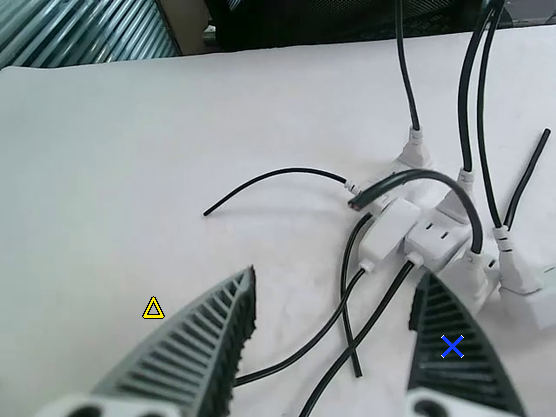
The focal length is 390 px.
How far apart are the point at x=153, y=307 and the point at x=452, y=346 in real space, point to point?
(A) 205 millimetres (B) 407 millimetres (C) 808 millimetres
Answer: (A) 205 millimetres
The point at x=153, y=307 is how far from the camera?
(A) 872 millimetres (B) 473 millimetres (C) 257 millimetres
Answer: (C) 257 millimetres
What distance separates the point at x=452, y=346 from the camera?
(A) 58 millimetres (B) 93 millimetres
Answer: (B) 93 millimetres
